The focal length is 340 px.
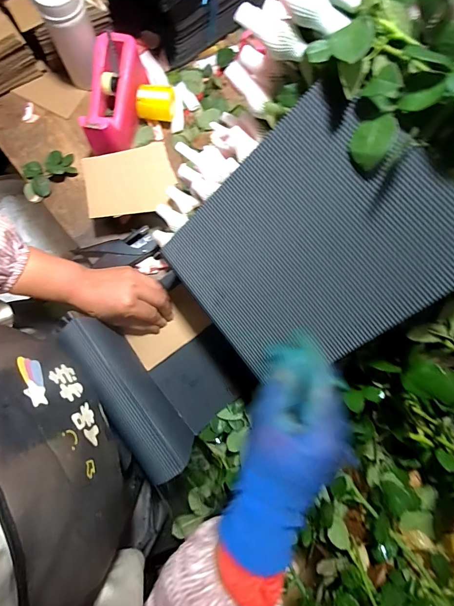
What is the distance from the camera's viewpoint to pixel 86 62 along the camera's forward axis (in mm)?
569

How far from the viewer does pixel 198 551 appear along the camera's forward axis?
1.161 ft

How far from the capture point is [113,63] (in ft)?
1.713

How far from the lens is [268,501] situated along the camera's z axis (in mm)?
303

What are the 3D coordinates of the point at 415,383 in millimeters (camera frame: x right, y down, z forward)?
(190, 73, 381)

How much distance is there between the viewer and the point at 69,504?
28.1 cm

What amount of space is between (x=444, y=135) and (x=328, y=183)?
100 mm

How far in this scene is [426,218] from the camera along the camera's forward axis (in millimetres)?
293

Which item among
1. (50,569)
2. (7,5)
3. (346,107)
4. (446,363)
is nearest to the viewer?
(50,569)

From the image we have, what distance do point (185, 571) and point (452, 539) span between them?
1.461ft

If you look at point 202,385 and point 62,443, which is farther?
point 202,385

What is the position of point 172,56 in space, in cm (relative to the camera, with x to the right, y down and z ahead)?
(-10.6, -48.4, 57.9)

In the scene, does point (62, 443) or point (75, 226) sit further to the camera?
point (75, 226)

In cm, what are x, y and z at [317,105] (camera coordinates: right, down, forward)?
(8.2, -18.6, 29.2)

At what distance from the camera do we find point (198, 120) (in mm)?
597

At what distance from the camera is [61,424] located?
1.012 feet

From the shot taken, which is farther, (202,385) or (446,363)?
(202,385)

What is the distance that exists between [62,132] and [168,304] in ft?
1.381

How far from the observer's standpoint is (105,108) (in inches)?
21.71

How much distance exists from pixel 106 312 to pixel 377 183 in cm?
35.9

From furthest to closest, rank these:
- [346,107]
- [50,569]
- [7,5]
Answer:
[7,5] > [346,107] > [50,569]

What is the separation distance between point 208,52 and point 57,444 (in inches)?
28.05

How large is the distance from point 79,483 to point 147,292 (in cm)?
23.8
